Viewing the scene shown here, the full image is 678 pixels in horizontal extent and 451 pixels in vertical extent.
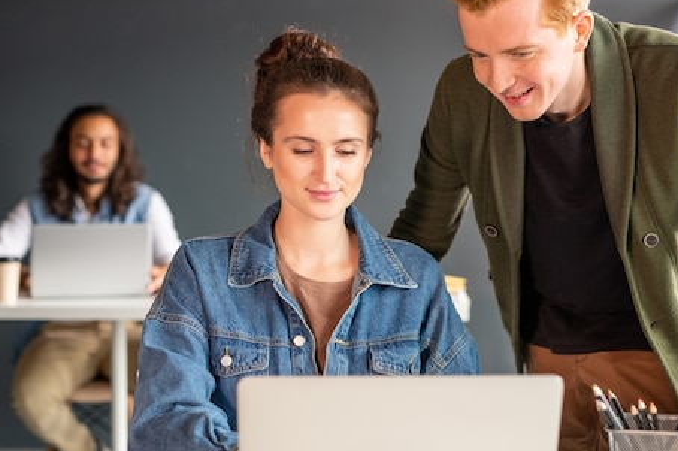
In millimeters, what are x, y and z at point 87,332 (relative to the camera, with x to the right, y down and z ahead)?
(-883, 374, 3956)

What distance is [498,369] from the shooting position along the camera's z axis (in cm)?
478

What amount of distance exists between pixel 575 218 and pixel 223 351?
0.61m

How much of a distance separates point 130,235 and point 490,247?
1.69 meters

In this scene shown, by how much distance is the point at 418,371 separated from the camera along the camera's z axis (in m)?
1.67

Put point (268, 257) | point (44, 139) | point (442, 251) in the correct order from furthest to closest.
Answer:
point (44, 139)
point (442, 251)
point (268, 257)

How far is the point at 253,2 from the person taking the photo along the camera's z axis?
15.5ft

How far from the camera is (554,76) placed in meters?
1.57

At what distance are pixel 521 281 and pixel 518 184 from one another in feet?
0.64

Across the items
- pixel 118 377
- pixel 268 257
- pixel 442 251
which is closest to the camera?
pixel 268 257

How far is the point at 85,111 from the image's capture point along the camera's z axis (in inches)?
165

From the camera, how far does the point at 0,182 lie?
4759mm

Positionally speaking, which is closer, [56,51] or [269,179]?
[269,179]

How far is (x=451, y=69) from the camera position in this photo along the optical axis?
6.21 feet

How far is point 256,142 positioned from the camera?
184 cm

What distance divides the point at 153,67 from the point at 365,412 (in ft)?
12.6

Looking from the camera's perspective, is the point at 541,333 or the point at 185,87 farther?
the point at 185,87

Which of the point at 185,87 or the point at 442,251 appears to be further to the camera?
the point at 185,87

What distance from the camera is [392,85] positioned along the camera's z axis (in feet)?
15.5

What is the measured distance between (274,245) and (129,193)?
2504mm

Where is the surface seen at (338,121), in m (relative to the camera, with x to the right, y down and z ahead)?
(0.00, -0.16, 1.70)

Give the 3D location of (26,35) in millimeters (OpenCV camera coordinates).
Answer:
(-1329, -809, 4764)

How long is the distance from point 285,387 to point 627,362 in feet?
2.98
